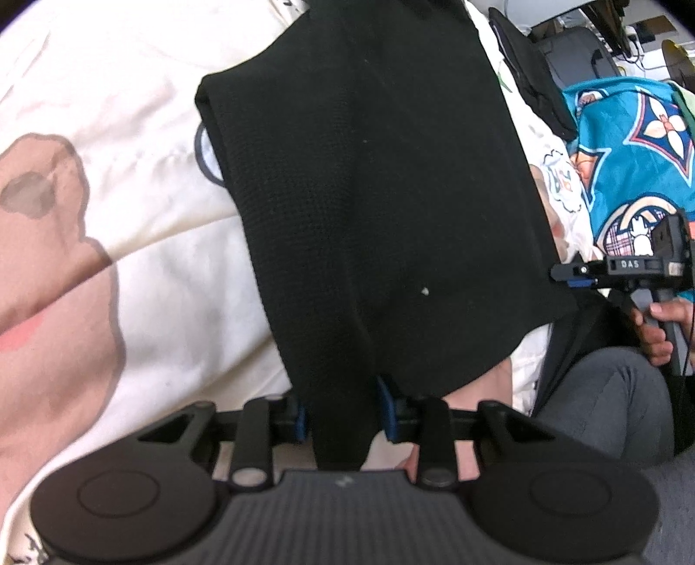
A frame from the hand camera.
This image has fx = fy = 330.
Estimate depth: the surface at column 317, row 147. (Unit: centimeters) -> 13.9 cm.
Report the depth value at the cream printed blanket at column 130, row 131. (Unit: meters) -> 0.107 m.
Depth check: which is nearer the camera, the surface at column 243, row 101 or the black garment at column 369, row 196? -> The surface at column 243, row 101.
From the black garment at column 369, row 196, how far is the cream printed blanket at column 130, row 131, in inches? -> 5.2 in.
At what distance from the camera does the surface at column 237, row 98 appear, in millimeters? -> 125 mm.
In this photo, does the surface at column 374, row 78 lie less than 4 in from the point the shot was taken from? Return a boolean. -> False
